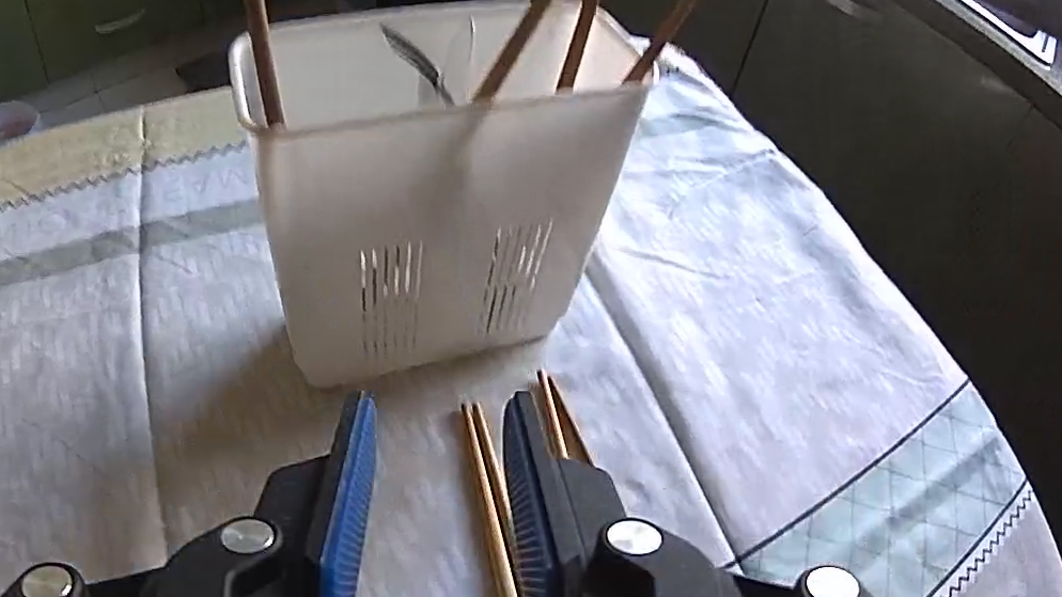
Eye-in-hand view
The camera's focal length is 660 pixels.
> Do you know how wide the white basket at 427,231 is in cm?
Close to 13.3 cm.
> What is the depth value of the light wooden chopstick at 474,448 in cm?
Close to 28.7 cm.
